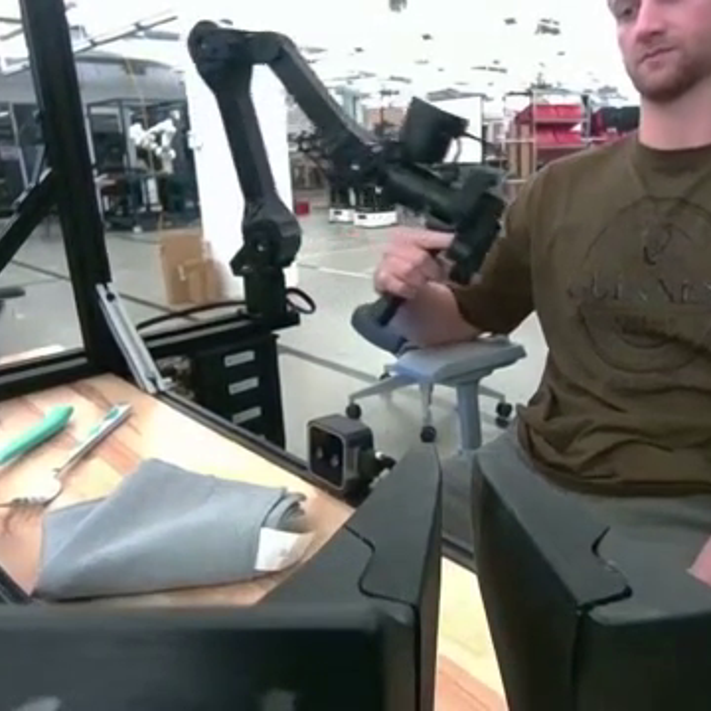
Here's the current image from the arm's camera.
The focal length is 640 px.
Image up/down needed from the gripper's centerline for the grey napkin near (x=164, y=536): Down
the grey napkin near (x=164, y=536) left-right relation to gripper: Left
approach-axis distance from fingertips to the grey napkin near (x=164, y=536): 24.7 centimetres
